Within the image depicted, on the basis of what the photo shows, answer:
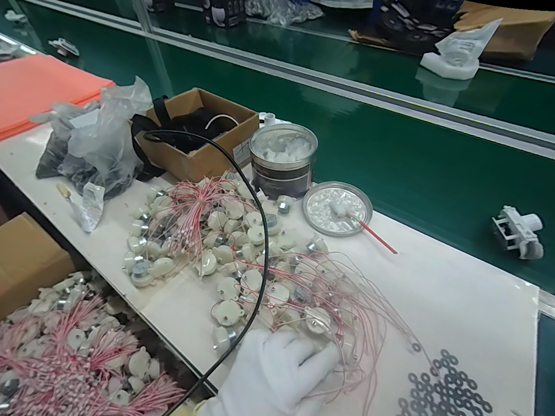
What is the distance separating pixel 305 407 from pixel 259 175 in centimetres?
35.7

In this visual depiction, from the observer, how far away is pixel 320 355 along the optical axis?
28.6cm

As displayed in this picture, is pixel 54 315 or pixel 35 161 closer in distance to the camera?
pixel 54 315

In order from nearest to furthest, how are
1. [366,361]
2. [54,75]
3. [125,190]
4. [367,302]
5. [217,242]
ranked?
[366,361], [367,302], [217,242], [125,190], [54,75]

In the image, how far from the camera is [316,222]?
467 mm

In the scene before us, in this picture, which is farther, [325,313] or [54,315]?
[54,315]

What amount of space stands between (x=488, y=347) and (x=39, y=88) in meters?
1.333

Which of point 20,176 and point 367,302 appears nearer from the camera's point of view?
point 367,302

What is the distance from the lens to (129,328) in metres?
0.462

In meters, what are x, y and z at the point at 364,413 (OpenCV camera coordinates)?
(0.100, 0.238, 0.289)

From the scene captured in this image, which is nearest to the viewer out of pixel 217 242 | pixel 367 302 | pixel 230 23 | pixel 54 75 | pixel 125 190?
pixel 367 302

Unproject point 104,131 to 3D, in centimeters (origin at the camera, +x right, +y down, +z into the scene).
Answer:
(-29.7, -13.2, 42.7)

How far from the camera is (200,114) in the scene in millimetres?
601

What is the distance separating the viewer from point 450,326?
13.52 inches

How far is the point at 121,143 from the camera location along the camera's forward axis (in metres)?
0.480

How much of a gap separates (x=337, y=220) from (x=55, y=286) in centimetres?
55.8

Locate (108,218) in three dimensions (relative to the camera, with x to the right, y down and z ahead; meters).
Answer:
(-0.324, 0.020, 0.478)

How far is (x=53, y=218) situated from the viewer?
1.596 feet

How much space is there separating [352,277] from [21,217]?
2.109 ft

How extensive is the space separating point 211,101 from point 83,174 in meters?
0.317

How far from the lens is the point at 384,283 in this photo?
15.46 inches

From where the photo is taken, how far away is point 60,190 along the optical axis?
1.706 ft

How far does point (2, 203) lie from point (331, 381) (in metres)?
1.248
